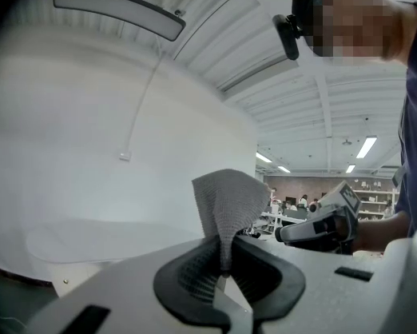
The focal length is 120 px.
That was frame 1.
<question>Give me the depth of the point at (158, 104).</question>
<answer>1.05 m</answer>
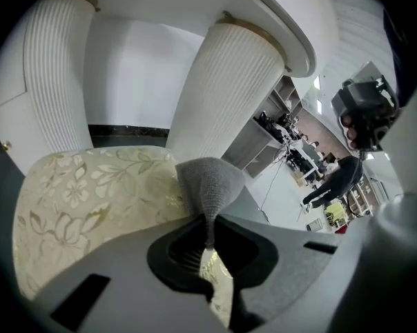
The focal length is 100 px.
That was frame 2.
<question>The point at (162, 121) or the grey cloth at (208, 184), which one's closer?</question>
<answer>the grey cloth at (208, 184)</answer>
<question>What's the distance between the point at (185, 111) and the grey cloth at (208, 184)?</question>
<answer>0.31 m</answer>
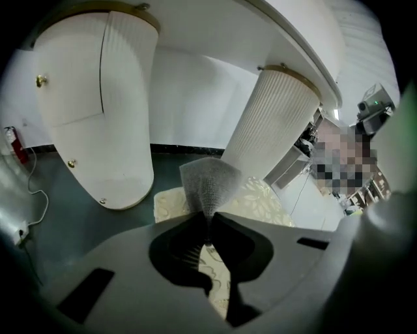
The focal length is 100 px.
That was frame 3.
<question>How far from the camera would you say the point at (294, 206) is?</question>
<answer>1.22 m</answer>
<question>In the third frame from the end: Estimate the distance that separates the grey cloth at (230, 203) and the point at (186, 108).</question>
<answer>1.35 m</answer>
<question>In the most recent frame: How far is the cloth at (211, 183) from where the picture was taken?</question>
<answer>0.11 m</answer>
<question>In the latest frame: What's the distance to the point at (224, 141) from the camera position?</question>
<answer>0.85 m</answer>
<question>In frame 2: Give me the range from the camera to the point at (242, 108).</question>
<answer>0.30 m</answer>
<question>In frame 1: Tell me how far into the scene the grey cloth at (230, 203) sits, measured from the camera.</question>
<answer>0.10 m</answer>
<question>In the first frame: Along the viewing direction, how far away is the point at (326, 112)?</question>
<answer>1.26 m</answer>
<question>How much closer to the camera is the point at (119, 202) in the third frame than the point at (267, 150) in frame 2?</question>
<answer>0.93 m</answer>
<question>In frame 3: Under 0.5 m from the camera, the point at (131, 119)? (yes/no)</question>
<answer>yes</answer>
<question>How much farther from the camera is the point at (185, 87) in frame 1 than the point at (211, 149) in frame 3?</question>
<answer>0.36 m</answer>
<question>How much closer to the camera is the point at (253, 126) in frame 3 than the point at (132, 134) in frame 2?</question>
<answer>0.28 m</answer>
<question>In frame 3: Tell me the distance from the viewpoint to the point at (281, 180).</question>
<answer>1.34 m</answer>
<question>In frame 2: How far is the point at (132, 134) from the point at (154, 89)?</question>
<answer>0.35 m</answer>
